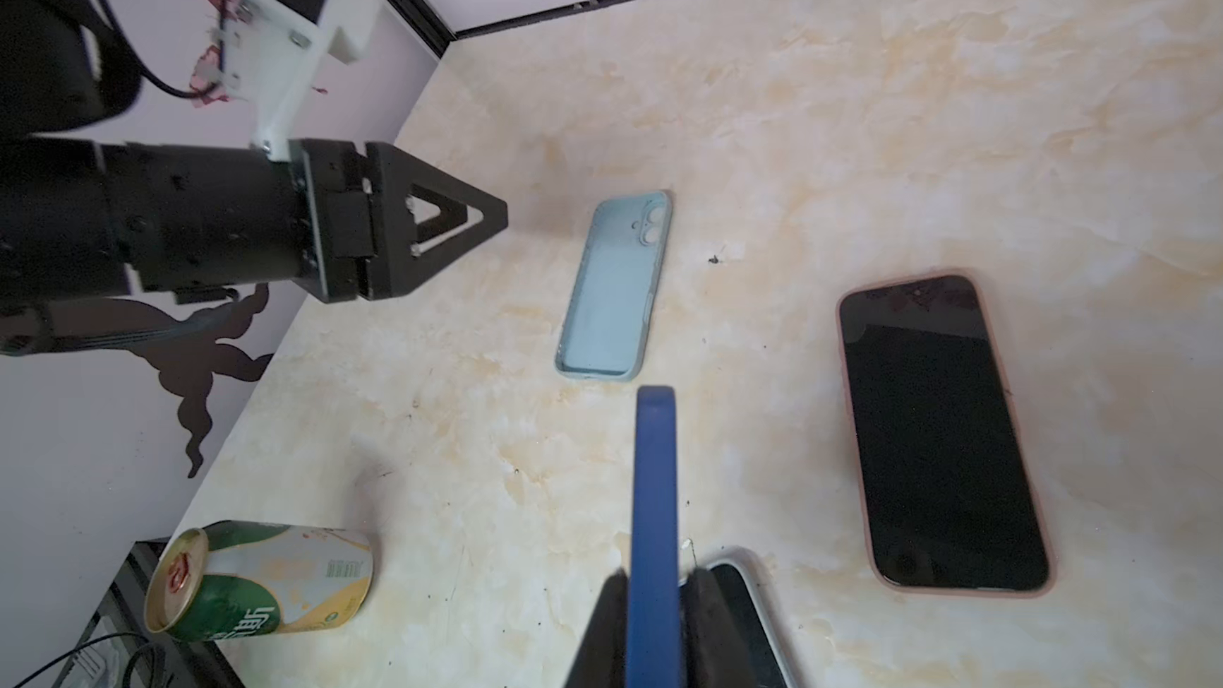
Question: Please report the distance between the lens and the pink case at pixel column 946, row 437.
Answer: 23.4 centimetres

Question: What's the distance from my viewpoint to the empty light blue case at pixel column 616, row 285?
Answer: 38.0 centimetres

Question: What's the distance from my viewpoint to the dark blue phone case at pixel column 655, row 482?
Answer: 7.9 centimetres

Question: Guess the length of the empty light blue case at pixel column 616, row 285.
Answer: 15.1 centimetres

